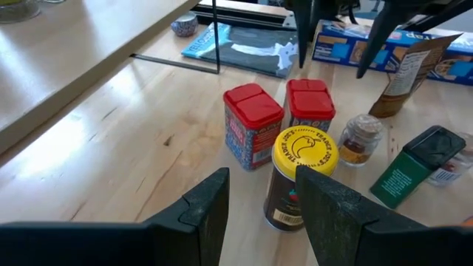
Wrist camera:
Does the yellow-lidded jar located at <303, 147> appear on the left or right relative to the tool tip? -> Hmm, right.
